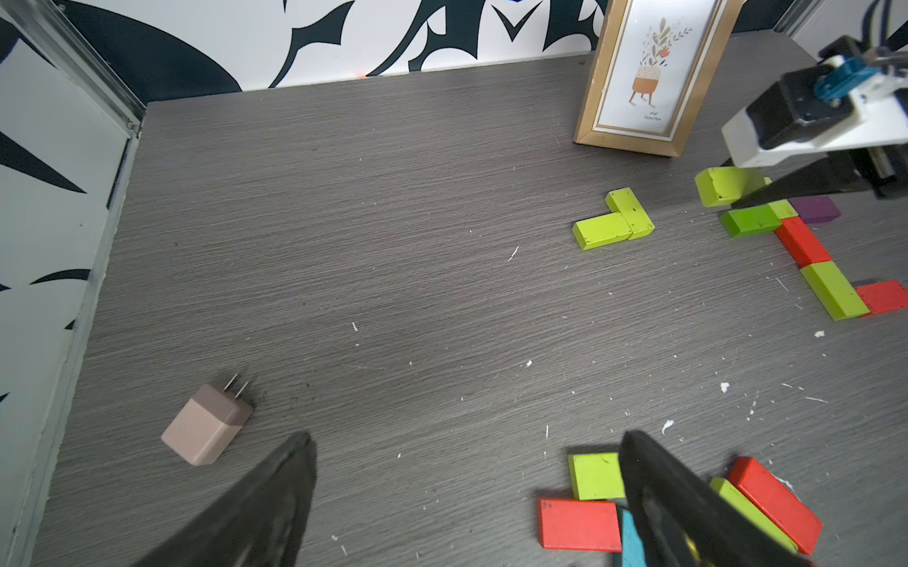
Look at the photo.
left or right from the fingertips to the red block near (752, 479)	right
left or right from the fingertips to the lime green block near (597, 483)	right
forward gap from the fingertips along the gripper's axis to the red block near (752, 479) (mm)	97
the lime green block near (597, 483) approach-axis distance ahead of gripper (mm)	92
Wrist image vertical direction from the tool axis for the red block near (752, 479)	down
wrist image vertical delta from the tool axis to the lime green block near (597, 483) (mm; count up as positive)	-167
